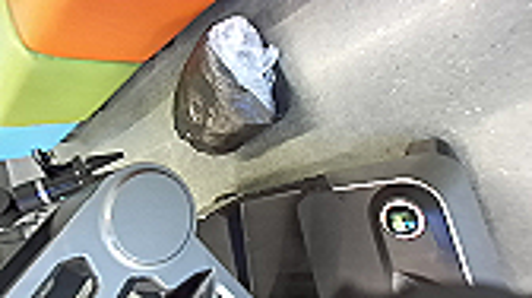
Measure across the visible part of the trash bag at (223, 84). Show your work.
Real size ≈ 24.9 cm
Edge pixels: (179, 83), (271, 87)
Size in the image = √((271 − 179)² + (87 − 83)²) = 92 px
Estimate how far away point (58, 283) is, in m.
0.258
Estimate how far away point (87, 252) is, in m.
0.257
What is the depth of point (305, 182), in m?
0.585
